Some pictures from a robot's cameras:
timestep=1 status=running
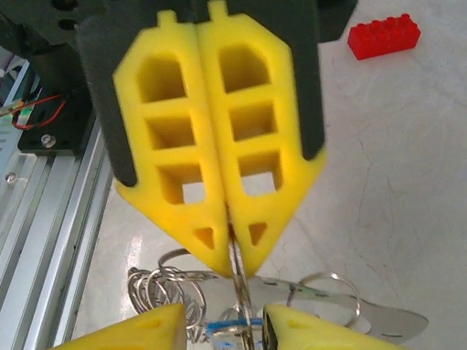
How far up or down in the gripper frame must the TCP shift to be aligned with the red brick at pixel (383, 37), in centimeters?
up 5.0 cm
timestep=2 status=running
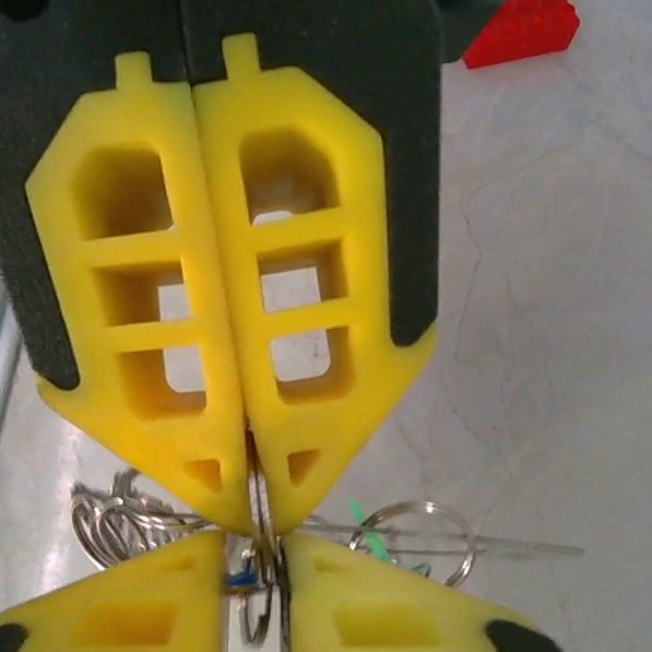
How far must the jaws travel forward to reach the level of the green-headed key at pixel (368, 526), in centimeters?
roughly 12.4 cm
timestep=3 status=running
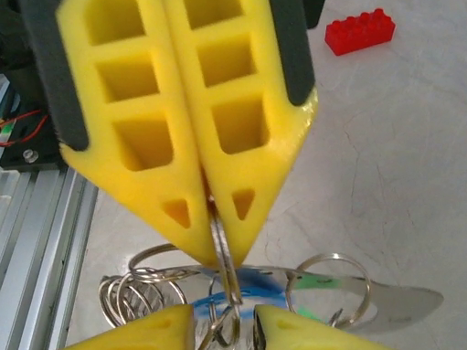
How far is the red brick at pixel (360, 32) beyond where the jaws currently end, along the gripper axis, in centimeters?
roughly 33.7 cm
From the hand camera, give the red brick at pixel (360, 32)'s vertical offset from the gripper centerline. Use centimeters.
up 5.4 cm
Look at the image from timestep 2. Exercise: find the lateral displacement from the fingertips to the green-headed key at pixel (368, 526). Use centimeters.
right 5.1 cm
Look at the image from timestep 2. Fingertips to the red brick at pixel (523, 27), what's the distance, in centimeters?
roughly 36.8 cm
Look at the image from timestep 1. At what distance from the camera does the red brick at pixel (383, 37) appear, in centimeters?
roughly 36.5 cm
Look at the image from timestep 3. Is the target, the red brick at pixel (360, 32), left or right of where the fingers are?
right
